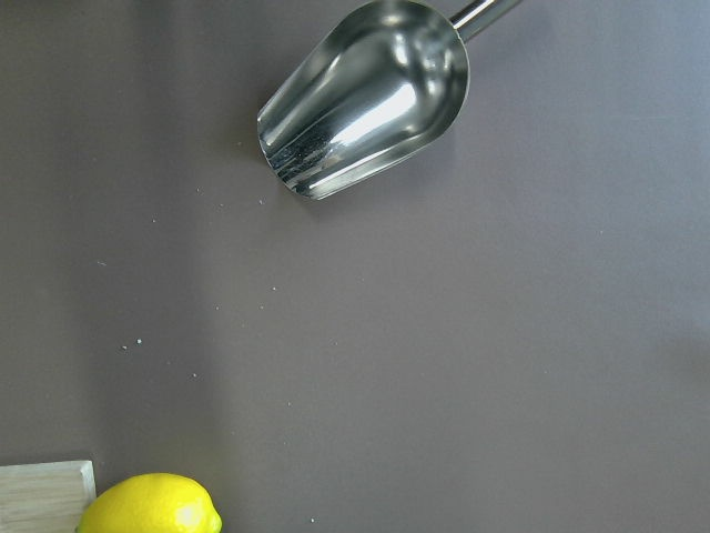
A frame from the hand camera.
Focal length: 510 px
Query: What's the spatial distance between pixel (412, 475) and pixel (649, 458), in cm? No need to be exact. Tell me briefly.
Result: 19 cm
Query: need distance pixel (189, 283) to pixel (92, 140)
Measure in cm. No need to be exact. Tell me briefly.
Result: Best guess: 12 cm.
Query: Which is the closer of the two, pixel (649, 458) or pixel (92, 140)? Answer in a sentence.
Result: Pixel (92, 140) is closest.
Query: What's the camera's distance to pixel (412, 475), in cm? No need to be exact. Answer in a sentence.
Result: Pixel (412, 475) sits about 39 cm away.
